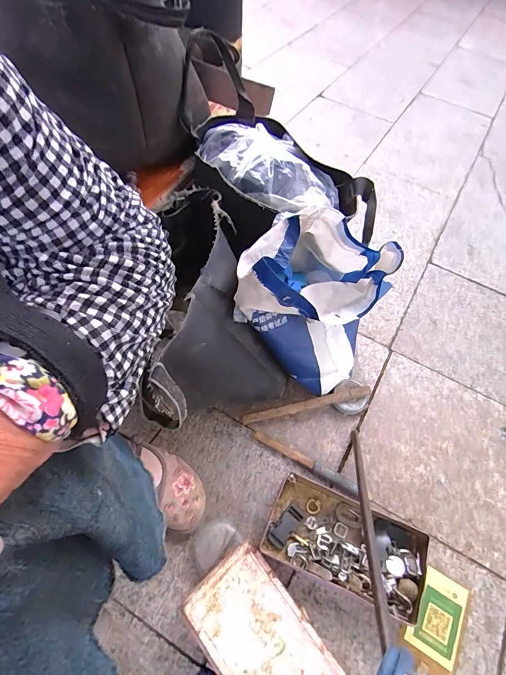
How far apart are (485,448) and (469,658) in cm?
29.4

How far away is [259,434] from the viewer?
58.2 centimetres

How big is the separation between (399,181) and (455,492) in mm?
813

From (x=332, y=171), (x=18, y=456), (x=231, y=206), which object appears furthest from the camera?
(x=332, y=171)

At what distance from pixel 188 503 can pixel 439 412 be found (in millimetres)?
454

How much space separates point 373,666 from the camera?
0.422m

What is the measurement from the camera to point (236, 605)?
0.427 m

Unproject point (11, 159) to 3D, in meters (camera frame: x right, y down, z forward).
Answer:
(-0.111, -0.082, 0.169)

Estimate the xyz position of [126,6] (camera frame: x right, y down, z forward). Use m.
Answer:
(-0.136, -0.360, 0.394)

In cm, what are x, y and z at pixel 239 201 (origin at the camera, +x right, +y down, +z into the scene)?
(-1.9, -21.3, 55.0)

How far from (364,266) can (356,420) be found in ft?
0.884

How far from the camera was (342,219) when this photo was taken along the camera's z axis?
471 millimetres

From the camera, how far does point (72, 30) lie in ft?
1.374

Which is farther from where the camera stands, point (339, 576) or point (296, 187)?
point (296, 187)

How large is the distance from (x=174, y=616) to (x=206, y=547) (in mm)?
93

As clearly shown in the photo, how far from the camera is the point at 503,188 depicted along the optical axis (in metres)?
0.915

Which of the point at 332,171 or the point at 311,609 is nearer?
the point at 311,609

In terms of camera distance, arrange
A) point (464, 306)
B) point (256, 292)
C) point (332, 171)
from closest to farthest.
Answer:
point (256, 292) → point (332, 171) → point (464, 306)

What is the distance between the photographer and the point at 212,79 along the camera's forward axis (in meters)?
0.869

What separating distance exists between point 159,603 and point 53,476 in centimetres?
38.9

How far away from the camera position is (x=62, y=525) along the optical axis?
17.0cm

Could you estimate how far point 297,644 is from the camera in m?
0.419

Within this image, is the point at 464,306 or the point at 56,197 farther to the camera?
the point at 464,306
